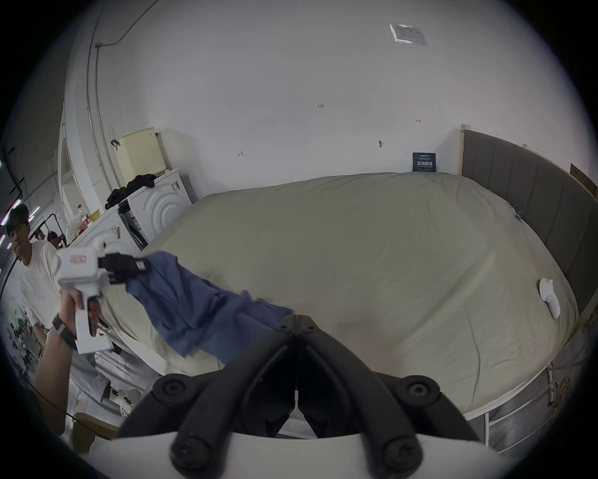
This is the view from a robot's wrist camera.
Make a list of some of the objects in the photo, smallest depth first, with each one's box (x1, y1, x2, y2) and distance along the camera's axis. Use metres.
- dark blue box: [412, 152, 436, 172], 0.920 m
- white washing machine: [124, 168, 192, 244], 1.004 m

